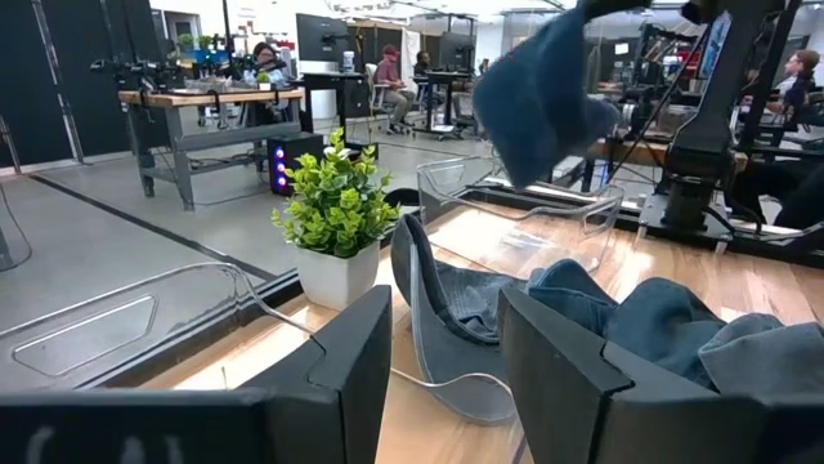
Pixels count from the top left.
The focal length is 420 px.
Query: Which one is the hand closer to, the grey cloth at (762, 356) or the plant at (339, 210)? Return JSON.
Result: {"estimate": "grey cloth"}
